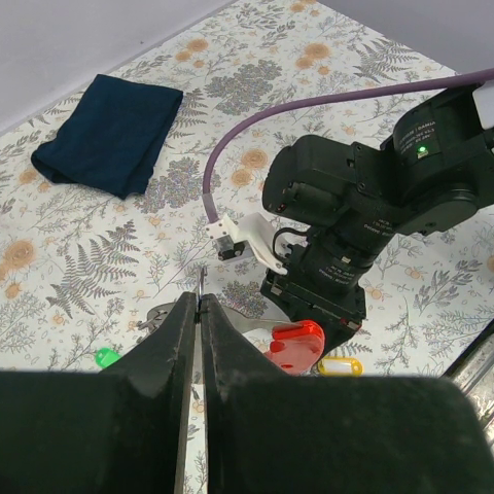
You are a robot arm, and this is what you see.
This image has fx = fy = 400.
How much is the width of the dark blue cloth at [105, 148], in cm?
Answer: 15.1 centimetres
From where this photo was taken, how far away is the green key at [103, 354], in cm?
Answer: 47.3 centimetres
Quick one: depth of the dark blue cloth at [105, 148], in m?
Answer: 0.602 metres
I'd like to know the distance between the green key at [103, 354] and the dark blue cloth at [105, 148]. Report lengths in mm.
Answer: 307 millimetres
